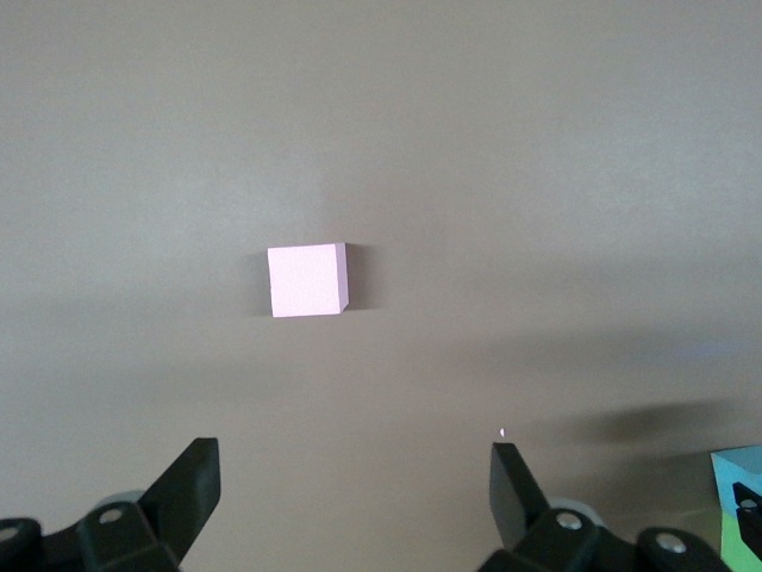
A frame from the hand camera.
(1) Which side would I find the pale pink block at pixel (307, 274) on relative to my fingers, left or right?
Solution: left
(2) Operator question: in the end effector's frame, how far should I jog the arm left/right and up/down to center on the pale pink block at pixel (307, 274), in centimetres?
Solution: left 5.6 and up 5.6
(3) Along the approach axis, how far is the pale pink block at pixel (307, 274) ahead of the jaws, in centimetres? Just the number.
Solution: 23.8
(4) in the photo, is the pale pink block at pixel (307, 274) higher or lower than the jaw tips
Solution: higher
